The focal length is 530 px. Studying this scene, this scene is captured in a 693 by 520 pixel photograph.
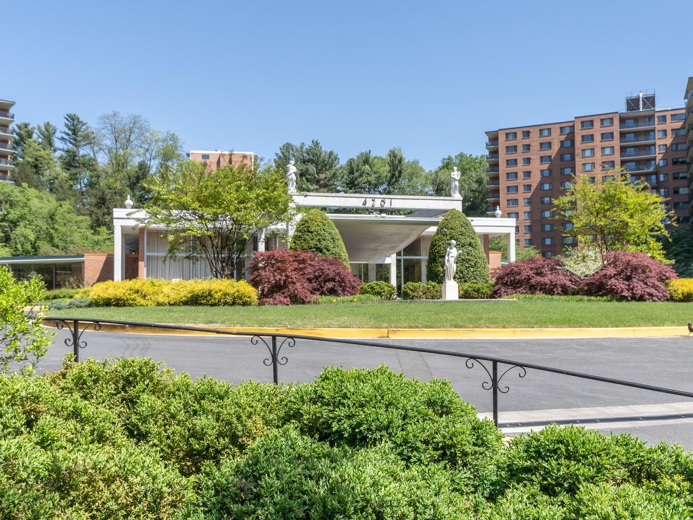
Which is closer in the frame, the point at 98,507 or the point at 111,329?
the point at 98,507

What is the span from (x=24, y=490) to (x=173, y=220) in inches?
933

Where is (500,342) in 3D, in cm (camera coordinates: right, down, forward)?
(367, 198, 1290)

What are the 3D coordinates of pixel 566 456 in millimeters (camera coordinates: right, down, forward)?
(1343, 1202, 3314)

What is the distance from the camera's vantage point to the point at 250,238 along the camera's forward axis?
26.8 metres

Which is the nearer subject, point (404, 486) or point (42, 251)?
point (404, 486)

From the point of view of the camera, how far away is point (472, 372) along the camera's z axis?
9.05m

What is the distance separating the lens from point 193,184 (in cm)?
2525

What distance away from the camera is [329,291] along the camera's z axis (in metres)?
23.3

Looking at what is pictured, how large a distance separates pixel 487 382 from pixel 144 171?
58759 millimetres

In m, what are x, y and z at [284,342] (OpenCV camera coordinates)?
(-1.20, 1.58, 10.15)

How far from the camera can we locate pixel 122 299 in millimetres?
21008

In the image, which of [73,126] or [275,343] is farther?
[73,126]

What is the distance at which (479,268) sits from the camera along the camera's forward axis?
88.6 feet

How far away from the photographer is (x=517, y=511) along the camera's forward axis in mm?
2663

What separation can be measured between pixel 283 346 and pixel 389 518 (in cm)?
867

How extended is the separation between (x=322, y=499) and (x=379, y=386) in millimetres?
1699

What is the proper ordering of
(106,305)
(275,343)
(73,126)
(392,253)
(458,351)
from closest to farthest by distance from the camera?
(275,343) → (458,351) → (106,305) → (392,253) → (73,126)

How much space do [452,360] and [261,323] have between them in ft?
20.0

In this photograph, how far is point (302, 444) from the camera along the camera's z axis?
3.06 meters

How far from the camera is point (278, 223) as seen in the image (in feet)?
89.3

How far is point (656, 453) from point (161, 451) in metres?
3.23

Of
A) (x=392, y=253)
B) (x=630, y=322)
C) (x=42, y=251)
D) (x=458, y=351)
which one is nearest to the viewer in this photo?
(x=458, y=351)
